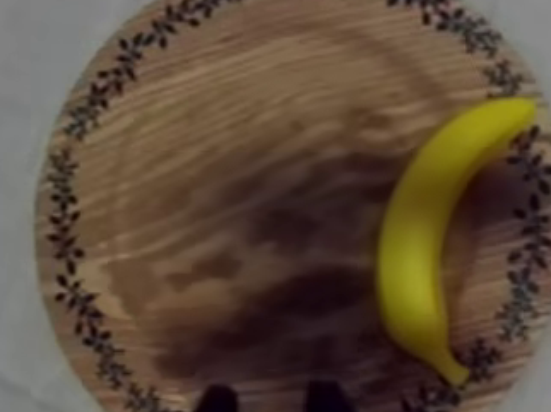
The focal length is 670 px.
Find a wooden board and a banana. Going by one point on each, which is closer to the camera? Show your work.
Wooden board: at (199, 173), depth ≈ 37.3 cm
Banana: at (435, 233), depth ≈ 31.5 cm
Depths: 31.5 < 37.3
Answer: banana
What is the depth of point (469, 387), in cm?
32.5
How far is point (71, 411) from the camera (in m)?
0.38
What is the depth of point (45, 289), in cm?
37.9
